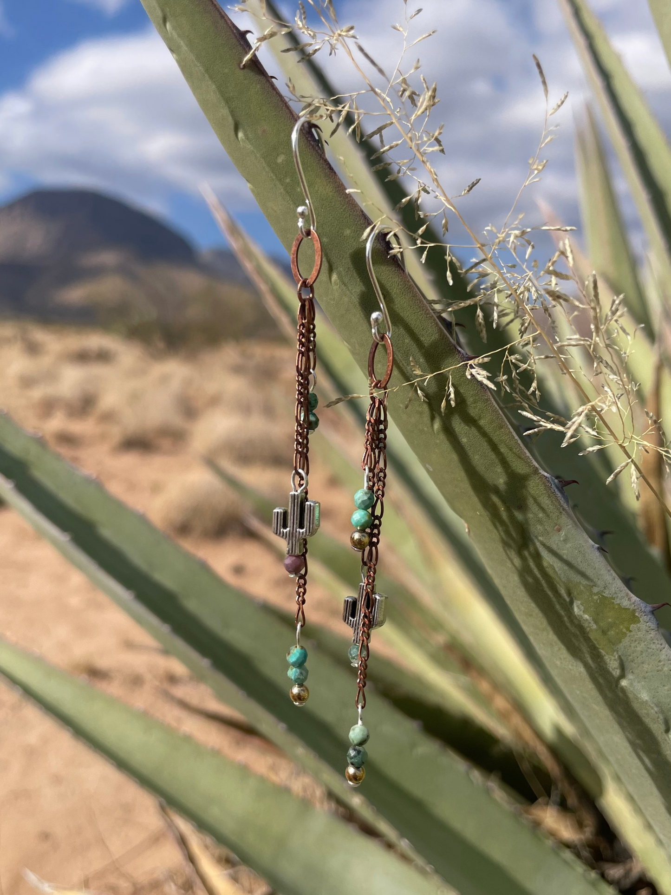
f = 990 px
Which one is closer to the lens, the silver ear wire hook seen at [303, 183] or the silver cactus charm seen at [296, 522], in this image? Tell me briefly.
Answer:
The silver ear wire hook is nearer.
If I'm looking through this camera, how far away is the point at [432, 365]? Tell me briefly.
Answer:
15.2 centimetres, roughly.
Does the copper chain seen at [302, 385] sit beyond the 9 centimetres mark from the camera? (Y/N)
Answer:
Y.
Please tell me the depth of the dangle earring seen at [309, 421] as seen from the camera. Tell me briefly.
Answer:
Looks like 17.2 centimetres.
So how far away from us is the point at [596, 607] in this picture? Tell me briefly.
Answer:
It's roughly 15.6 centimetres from the lens.
